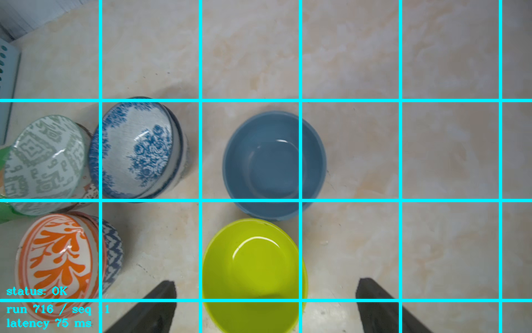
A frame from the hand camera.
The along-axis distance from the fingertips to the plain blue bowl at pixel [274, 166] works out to 6.2 inches.
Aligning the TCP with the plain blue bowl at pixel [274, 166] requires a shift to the right.
